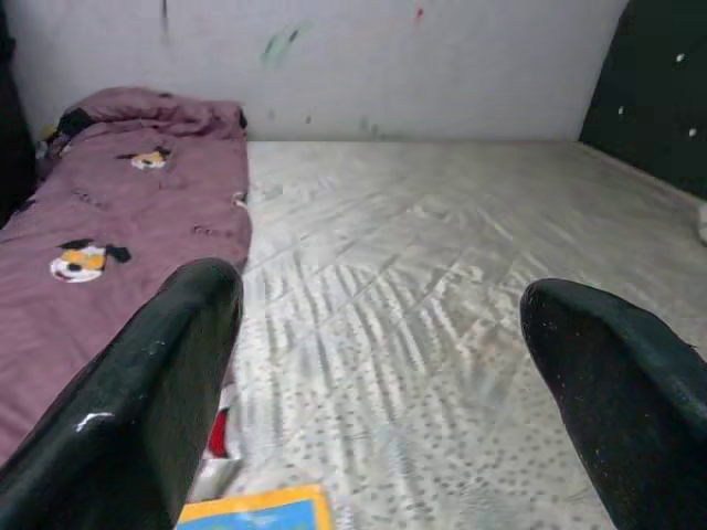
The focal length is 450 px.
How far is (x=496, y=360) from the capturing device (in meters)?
0.637

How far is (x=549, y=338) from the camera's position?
9.2cm

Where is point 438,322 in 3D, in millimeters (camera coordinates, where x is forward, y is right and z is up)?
(697, 125, -89)

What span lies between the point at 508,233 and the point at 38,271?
2.888ft

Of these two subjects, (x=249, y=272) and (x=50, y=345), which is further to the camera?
(x=249, y=272)

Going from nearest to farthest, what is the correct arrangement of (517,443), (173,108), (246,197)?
(517,443), (246,197), (173,108)

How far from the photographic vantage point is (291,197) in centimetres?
105.0

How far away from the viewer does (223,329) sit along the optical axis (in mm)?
91

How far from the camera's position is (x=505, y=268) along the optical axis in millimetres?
854

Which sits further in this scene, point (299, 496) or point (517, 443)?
point (517, 443)

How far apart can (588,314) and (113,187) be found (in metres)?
1.051

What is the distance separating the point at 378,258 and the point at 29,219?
65.1cm

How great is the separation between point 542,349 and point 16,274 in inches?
32.46

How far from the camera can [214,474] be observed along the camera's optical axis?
43.7 centimetres

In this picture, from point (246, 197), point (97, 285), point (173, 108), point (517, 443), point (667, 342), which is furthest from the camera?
point (173, 108)

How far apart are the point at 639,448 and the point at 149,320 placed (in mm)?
77

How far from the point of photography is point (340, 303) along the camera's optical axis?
72.1cm

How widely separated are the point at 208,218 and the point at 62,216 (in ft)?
0.869

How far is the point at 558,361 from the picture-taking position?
3.51 inches

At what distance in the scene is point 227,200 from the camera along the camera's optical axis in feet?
3.086

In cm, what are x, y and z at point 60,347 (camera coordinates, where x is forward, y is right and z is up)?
(56.4, -37.3, -10.3)

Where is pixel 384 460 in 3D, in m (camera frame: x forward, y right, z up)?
(0.490, 0.031, -0.213)

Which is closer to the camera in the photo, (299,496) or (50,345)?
(299,496)
